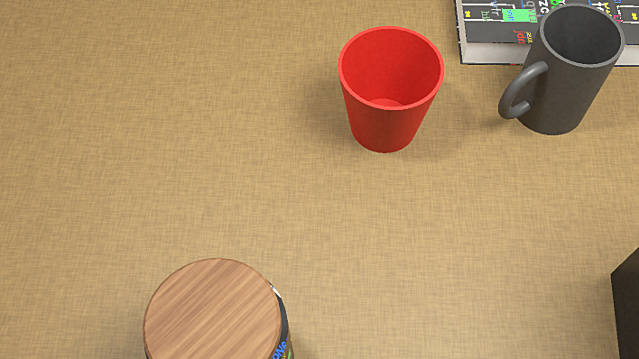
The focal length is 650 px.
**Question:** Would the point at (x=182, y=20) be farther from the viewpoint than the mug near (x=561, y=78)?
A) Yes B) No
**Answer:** A)

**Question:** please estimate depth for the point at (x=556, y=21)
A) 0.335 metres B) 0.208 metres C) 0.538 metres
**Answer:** C)

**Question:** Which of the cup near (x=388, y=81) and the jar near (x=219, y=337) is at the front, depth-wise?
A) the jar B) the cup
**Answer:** A)

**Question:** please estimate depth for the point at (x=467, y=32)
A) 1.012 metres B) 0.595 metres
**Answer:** B)

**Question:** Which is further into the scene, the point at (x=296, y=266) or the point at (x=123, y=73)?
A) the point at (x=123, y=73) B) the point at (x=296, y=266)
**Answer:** A)

